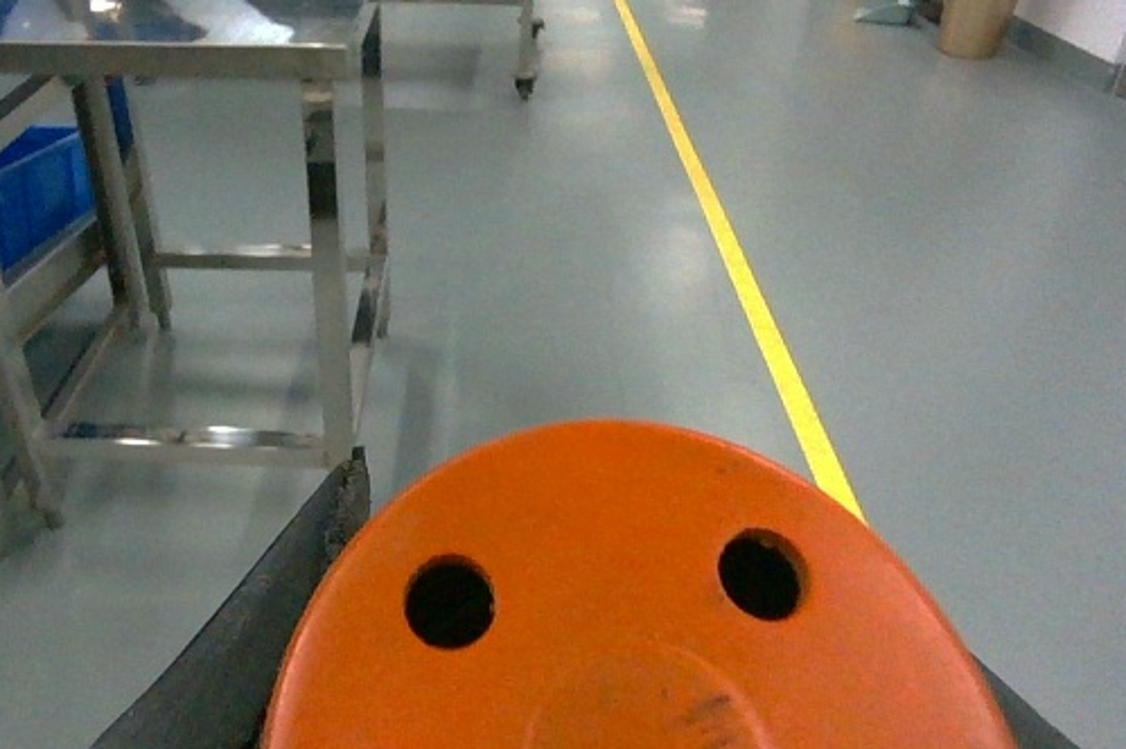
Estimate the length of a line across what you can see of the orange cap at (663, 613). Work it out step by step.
Real span ~ 5.3 cm
Edge pixels: (305, 613), (944, 613)
Span in pixels = 944 - 305 = 639 px
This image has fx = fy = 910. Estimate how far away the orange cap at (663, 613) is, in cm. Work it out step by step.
Distance = focal length * real span / span in pixels = 910 * 5.3 / 639 = 7.5 cm
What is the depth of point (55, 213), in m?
1.78
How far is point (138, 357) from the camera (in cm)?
187.1
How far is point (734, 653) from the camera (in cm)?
7.2
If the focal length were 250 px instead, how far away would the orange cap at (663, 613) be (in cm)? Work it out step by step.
Distance = focal length * real span / span in pixels = 250 * 5.3 / 639 = 2.1 cm
